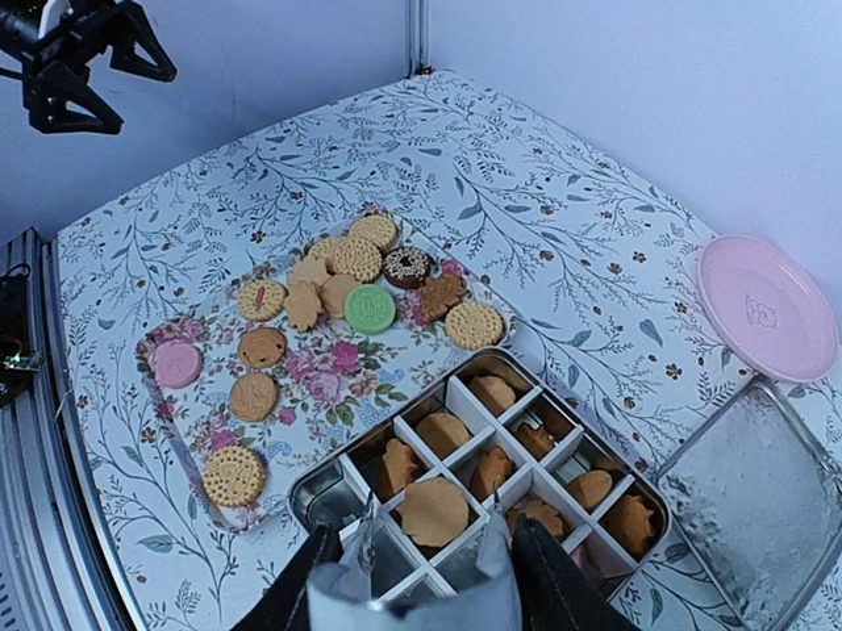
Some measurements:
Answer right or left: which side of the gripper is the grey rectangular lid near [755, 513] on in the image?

right

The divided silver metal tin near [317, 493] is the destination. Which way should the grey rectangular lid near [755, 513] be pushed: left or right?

left

